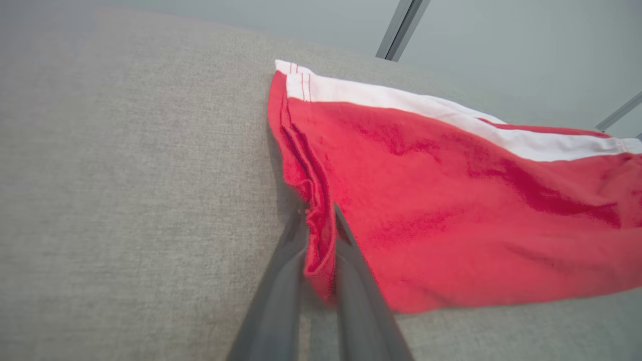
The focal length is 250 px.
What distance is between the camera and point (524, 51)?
638 millimetres

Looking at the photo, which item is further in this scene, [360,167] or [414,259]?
[360,167]

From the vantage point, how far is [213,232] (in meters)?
0.106

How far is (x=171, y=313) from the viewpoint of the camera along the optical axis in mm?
86

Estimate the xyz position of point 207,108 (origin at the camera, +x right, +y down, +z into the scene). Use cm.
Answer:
(-7.0, -5.2, 15.2)

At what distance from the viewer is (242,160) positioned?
0.133 metres

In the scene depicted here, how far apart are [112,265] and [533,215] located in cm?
22.2

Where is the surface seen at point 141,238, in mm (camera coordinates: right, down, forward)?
(-72, 19, 97)

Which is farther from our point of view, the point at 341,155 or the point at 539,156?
the point at 539,156

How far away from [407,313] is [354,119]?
0.375ft

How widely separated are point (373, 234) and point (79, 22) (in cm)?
27.7

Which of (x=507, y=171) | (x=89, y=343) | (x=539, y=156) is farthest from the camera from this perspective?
(x=539, y=156)

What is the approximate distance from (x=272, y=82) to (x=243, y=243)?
0.398ft

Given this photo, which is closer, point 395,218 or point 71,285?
point 71,285

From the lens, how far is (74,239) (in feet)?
0.296

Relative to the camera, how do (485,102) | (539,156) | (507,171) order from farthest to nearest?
1. (485,102)
2. (539,156)
3. (507,171)

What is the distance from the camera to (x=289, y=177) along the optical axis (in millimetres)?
121

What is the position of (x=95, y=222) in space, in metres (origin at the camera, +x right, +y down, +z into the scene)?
(-0.091, 0.013, 0.096)

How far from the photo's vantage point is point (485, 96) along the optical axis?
30.7 cm

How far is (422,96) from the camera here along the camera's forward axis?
190 mm

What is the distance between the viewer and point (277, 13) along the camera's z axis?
1.596ft

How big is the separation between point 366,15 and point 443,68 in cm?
27.5

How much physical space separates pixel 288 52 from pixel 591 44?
0.929m
